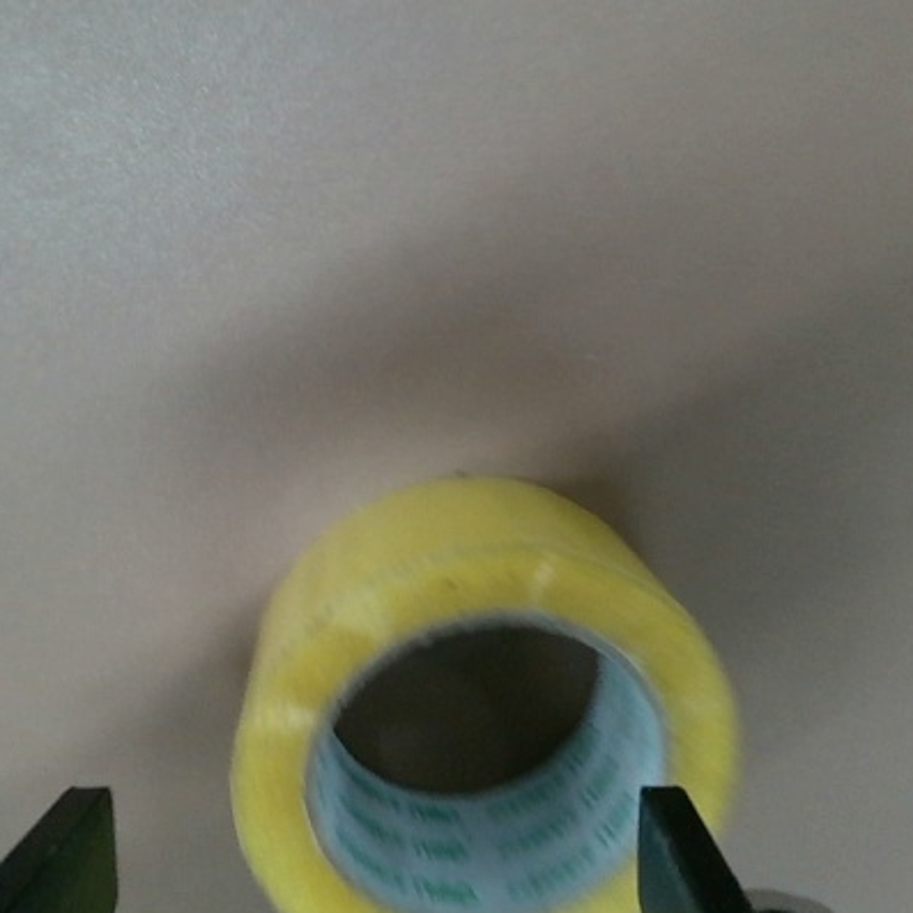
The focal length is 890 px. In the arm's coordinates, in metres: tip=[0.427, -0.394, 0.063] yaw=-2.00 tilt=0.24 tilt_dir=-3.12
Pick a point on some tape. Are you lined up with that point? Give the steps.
Tape: at (484, 764)
Going straight down, the gripper lands at: (365, 628)
Offset right in the image ≈ 0.030 m
Offset up in the image ≈ -0.042 m
Image right, in the arm's axes = (cos(yaw), sin(yaw)) = (cos(-2.00), sin(-2.00)) = (-0.416, -0.909)
Image up, in the arm's axes = (-sin(yaw), cos(yaw)) = (0.909, -0.416)
Move = offset right × image right + offset up × image up = 0.030 × (-0.416, -0.909) + (-0.042) × (0.909, -0.416) = (-0.051, -0.010) m
New position = tip + move = (0.427, -0.394) + (-0.051, -0.010) = (0.376, -0.404) m
Length of the move = √((-0.051)² + (-0.010)²) = 0.052 m
Lined up (within 0.02 m)? 0.052 ≥ 0.02, so no
